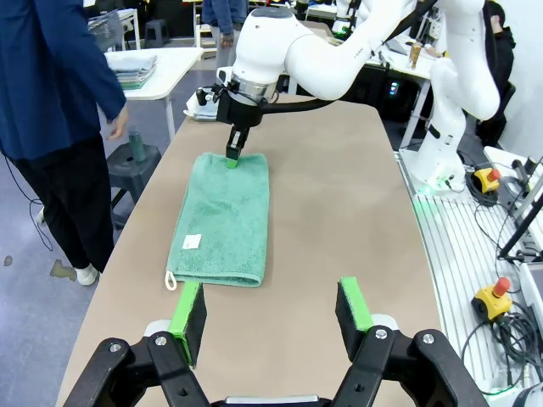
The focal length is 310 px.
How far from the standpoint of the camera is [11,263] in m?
1.396

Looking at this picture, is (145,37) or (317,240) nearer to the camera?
(317,240)

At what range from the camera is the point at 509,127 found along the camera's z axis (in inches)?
92.83

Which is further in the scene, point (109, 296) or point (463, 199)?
point (463, 199)

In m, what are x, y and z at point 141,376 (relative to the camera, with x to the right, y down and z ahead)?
(-0.046, 0.060, 0.093)

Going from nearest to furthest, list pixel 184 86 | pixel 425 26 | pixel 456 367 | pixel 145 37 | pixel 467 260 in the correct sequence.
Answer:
pixel 456 367
pixel 467 260
pixel 425 26
pixel 184 86
pixel 145 37

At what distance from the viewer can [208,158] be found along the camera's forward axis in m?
0.691

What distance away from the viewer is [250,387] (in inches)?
14.92

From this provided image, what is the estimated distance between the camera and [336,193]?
665 mm

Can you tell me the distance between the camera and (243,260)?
52.8 cm

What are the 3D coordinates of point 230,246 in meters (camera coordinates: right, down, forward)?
(-0.071, 0.066, 0.547)

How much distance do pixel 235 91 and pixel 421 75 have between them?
168.2 cm

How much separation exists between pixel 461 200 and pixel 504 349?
20.83 inches

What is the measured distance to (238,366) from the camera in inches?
15.74

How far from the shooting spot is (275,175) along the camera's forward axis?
2.267 ft

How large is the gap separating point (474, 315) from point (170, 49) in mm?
1638

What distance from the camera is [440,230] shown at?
0.804 metres

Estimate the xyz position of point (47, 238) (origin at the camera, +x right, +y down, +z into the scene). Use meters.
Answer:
(-1.373, 0.180, 1.556)

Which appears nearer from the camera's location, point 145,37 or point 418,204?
point 418,204

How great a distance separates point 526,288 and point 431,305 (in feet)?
1.447

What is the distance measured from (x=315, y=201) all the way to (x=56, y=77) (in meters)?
0.713

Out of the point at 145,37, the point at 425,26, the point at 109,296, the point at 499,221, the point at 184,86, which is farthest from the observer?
the point at 145,37

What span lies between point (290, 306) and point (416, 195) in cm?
63.3
